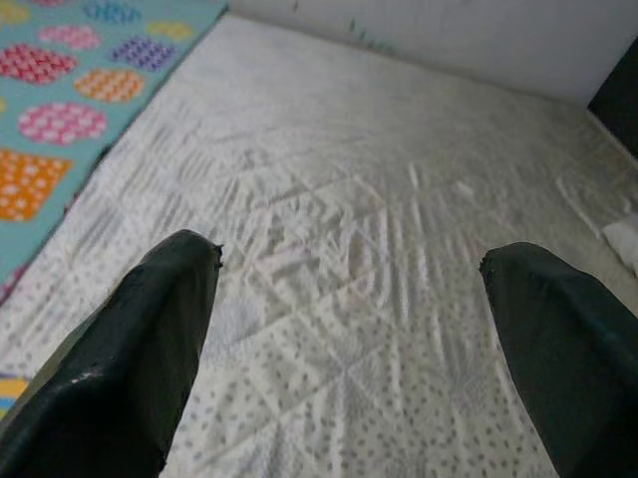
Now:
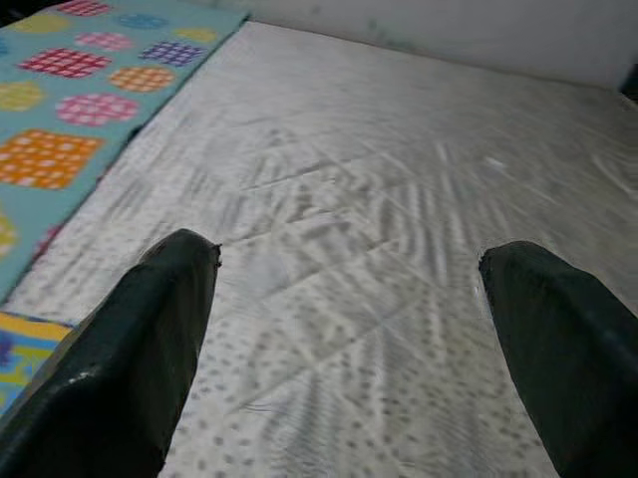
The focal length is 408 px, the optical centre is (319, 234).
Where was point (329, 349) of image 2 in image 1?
[294, 399]
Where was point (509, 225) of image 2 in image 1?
[472, 260]
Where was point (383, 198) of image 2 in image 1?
[353, 230]
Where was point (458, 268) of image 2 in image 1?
[421, 309]
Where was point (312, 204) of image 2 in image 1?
[283, 237]
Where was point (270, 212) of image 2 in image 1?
[241, 247]
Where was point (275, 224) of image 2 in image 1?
[246, 261]
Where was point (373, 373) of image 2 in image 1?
[334, 425]
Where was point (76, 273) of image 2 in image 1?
[43, 319]
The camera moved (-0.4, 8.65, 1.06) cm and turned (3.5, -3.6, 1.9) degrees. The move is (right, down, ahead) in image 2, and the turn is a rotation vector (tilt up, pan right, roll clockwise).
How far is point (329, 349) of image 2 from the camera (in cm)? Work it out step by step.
Match in image 1: (294, 399)
Lens distortion: small
Corrected for the turn = (294, 399) rotated by (-3.5, 3.6, -1.9) degrees = (325, 429)
Parallax in y = 429 − 349 = 80 px
Pixels from centre = 429 − 234 = 195 px
Depth = (focal length × move down − pixels from centre × move ahead) ÷ parallax = (408 × 8.65 − 195 × 1.06) ÷ 80 = (3529.2 − 206.7) ÷ 80 = 3322.5 ÷ 80 = 41.5 cm
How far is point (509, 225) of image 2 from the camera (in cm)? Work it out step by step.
Match in image 1: (472, 260)
Lens distortion: small
Corrected for the turn = (472, 260) rotated by (-3.5, 3.6, -1.9) degrees = (504, 280)
Parallax in y = 280 − 225 = 55 px
Pixels from centre = 280 − 234 = 46 px
Depth = (focal length × move down − pixels from centre × move ahead) ÷ parallax = (408 × 8.65 − 46 × 1.06) ÷ 55 = (3529.2 − 48.76) ÷ 55 = 3480.44 ÷ 55 = 63.3 cm
